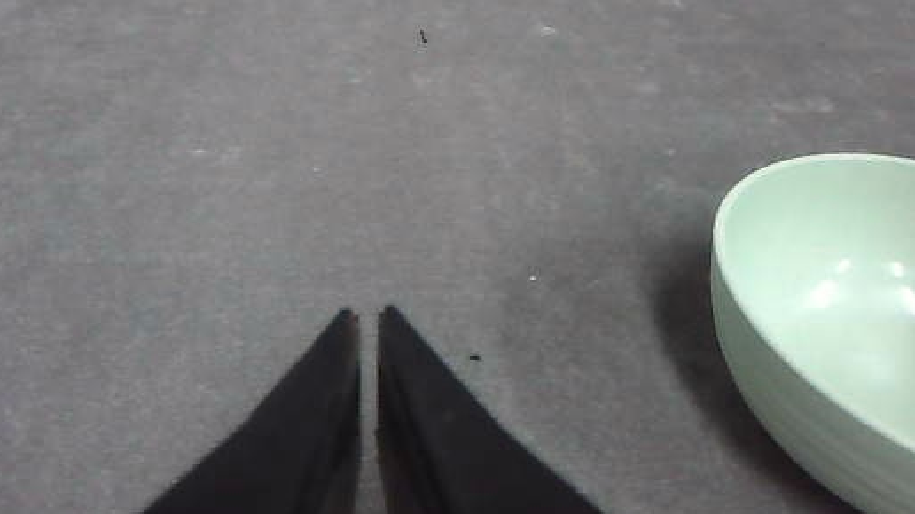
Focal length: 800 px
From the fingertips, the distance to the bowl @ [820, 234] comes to 0.220 metres.
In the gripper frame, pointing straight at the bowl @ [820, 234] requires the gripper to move down.
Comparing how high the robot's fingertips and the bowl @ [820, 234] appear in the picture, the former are lower.
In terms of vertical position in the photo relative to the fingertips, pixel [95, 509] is further down.
